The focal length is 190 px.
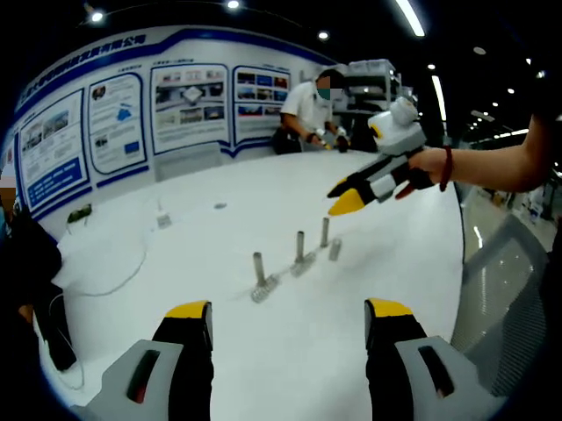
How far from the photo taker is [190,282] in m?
0.259

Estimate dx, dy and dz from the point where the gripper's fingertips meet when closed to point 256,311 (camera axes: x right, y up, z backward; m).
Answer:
(-0.041, -0.069, -0.104)

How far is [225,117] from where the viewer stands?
1.999 m

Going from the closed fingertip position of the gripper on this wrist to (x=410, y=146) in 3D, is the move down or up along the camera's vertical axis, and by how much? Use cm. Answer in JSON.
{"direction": "up", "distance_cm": 15.1}

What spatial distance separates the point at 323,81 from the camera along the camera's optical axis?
118.9 centimetres

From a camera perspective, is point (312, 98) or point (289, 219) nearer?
point (289, 219)

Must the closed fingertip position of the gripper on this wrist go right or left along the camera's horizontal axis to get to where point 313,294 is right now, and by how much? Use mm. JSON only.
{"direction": "right", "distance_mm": 36}

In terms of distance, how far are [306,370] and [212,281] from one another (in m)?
0.191

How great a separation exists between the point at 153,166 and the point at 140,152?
23.8cm

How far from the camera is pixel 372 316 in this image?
82 millimetres

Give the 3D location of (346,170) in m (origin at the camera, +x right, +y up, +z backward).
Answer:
(0.317, 0.230, -0.910)

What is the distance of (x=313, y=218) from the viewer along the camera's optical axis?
44.5 centimetres

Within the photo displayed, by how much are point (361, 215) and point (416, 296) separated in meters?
0.275

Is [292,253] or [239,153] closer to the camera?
[292,253]

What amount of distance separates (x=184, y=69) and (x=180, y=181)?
1.692 meters

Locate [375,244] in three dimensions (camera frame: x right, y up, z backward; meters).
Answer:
(0.184, -0.060, -0.345)

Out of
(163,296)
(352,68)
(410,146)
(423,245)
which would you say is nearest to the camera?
(410,146)

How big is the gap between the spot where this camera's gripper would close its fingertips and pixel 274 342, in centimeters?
11.1

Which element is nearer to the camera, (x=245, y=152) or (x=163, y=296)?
(x=163, y=296)

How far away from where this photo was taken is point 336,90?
1224mm

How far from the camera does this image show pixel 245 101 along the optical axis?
207.3 centimetres

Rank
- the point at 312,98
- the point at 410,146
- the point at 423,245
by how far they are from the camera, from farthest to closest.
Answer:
1. the point at 312,98
2. the point at 423,245
3. the point at 410,146

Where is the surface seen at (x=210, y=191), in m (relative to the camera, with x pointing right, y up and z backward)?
(-0.276, 0.086, -0.645)

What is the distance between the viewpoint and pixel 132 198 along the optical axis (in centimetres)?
63.3

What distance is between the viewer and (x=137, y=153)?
145.3 cm

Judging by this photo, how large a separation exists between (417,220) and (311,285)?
14.94 inches

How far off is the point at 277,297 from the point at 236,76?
253.3cm
